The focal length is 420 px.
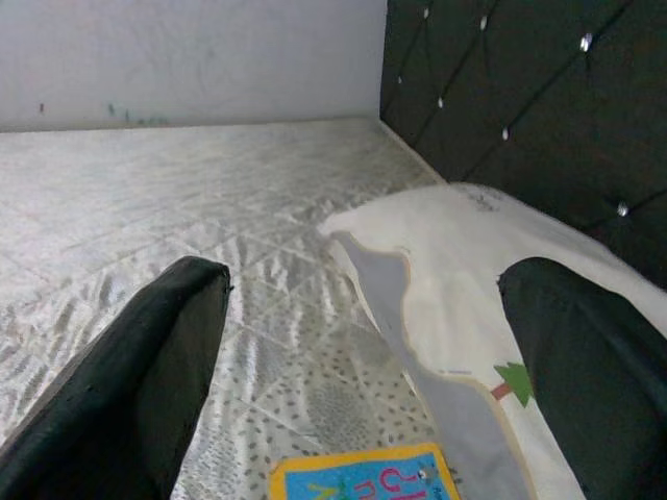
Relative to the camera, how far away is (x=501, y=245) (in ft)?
1.622

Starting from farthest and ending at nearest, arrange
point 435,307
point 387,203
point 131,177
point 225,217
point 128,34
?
point 128,34, point 131,177, point 225,217, point 387,203, point 435,307

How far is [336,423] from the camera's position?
0.482m

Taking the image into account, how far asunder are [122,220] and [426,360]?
26.33 inches

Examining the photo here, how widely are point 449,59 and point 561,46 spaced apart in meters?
0.338

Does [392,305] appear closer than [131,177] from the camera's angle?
Yes

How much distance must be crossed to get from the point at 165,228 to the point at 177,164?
0.319 m

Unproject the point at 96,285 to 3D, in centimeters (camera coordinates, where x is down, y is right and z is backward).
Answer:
(6.4, -37.4, -66.5)

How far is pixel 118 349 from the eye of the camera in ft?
0.203

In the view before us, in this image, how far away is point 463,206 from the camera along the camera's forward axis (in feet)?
1.905

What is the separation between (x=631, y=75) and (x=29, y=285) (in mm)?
907

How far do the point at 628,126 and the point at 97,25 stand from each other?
1.271 meters

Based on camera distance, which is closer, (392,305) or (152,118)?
(392,305)

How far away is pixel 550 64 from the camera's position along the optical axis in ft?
2.180

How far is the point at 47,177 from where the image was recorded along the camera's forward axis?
0.989 metres

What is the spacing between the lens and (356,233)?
0.630 metres

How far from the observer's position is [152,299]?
0.238ft

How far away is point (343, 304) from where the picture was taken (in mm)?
651

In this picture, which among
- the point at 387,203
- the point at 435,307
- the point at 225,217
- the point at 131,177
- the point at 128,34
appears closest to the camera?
the point at 435,307

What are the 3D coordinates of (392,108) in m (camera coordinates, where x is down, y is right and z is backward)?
(-0.416, 0.178, -1.293)

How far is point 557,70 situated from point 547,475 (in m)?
0.586

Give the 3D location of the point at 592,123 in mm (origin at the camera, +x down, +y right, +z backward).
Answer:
(-173, 368, -602)

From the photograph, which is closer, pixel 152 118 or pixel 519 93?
pixel 519 93
